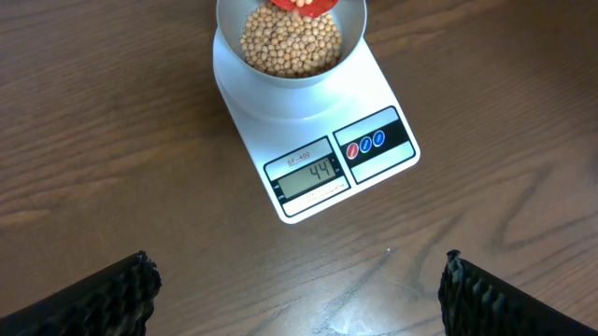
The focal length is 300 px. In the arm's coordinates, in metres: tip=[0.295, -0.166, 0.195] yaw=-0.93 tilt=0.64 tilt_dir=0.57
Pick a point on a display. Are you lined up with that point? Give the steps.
Display: at (316, 173)
Spot straight below the gripper: (289, 241)
Error right in the image ≈ 0.025 m
Error up in the image ≈ 0.064 m
Image right, in the arm's axes = (cos(yaw), sin(yaw)) = (cos(-0.93), sin(-0.93)) = (0.598, -0.802)
Image up, in the arm's axes = (-sin(yaw), cos(yaw)) = (0.802, 0.598)
Move = error right * image right + error up * image up = 0.025 * (0.598, -0.802) + 0.064 * (0.802, 0.598) = (0.066, 0.018) m
Target = tip + move = (0.295, -0.166) + (0.066, 0.018) = (0.361, -0.148) m
Distance to move = sqrt(0.066^2 + 0.018^2) = 0.068 m
Lined up (within 0.02 m)? 0.068 >= 0.02, so no
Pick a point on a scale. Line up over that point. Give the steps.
Scale: at (327, 134)
Spot straight below the gripper: (289, 241)
Error right in the image ≈ 0.035 m
Error up in the image ≈ 0.100 m
Image right, in the arm's axes = (cos(yaw), sin(yaw)) = (cos(-0.93), sin(-0.93)) = (0.598, -0.802)
Image up, in the arm's axes = (-sin(yaw), cos(yaw)) = (0.802, 0.598)
Move = error right * image right + error up * image up = 0.035 * (0.598, -0.802) + 0.100 * (0.802, 0.598) = (0.101, 0.032) m
Target = tip + move = (0.295, -0.166) + (0.101, 0.032) = (0.396, -0.134) m
Distance to move = sqrt(0.101^2 + 0.032^2) = 0.106 m
Lined up to begin with (within 0.02 m)? 0.106 >= 0.02, so no
